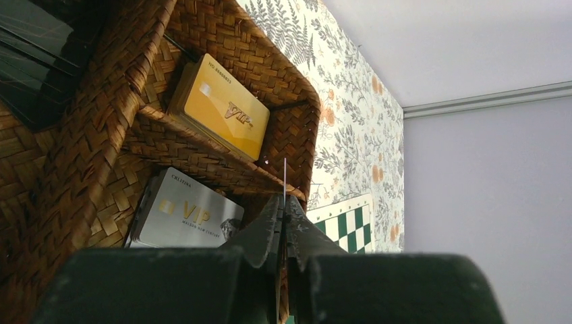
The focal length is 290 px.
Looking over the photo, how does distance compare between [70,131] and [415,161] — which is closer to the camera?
[70,131]

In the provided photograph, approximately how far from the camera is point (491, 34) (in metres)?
0.508

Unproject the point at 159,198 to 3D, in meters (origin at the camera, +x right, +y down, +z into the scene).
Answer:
(-0.088, 0.023, 0.199)

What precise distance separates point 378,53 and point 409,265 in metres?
0.633

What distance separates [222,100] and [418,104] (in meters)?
0.739

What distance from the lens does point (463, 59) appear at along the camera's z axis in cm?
59.0

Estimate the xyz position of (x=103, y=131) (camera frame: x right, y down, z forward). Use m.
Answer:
(-0.077, -0.014, 0.121)

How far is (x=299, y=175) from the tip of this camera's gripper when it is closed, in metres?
0.097

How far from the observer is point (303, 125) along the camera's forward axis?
0.262m

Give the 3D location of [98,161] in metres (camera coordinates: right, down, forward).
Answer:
(-0.074, -0.001, 0.114)

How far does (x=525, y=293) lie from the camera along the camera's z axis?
2.101ft

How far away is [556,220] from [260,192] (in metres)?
0.739

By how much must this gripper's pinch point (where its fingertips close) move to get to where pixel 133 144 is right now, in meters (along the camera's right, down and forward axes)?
(-0.089, -0.031, 0.022)

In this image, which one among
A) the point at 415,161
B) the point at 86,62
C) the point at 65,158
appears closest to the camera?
the point at 65,158

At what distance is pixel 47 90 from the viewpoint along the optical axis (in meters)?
0.158

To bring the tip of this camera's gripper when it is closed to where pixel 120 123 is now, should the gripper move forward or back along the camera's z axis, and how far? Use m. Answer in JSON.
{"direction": "back", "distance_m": 0.031}

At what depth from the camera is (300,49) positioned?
0.393 metres

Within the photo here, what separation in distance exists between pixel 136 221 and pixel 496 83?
0.796 m

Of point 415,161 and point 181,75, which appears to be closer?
point 181,75

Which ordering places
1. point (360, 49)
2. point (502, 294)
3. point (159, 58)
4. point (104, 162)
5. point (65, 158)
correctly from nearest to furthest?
point (104, 162), point (65, 158), point (159, 58), point (360, 49), point (502, 294)

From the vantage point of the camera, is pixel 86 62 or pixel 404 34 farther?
pixel 404 34

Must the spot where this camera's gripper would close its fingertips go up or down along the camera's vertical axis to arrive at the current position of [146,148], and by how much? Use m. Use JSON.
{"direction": "up", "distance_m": 0.029}

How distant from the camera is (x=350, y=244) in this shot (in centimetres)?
48.5

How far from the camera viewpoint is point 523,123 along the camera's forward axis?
70.1 centimetres

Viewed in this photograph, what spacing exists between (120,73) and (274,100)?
157mm

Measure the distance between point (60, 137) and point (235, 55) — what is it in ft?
0.433

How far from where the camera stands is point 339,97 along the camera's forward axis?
0.490 m
